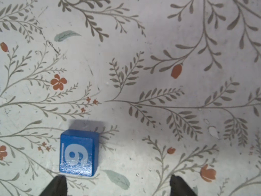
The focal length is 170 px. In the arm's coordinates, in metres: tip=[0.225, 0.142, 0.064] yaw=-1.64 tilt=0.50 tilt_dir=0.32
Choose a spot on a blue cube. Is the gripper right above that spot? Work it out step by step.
Blue cube: pixel (79, 152)
Spot straight below the gripper: (129, 149)
Gap right in the picture ≈ -0.039 m
Gap up in the picture ≈ 0.000 m
Picture right, in the arm's axes = (cos(yaw), sin(yaw)) = (cos(-1.64), sin(-1.64)) = (-0.069, -0.998)
Picture up, in the arm's axes = (-sin(yaw), cos(yaw)) = (0.998, -0.069)
Move = gap right × picture right + gap up × picture up = -0.039 × (-0.069, -0.998) + 0.000 × (0.998, -0.069) = (0.003, 0.039) m
New position = tip + move = (0.225, 0.142) + (0.003, 0.039) = (0.228, 0.181) m
Length of the move = √(0.003² + 0.039²) = 0.039 m
Lined up (within 0.02 m)? 0.039 ≥ 0.02, so no
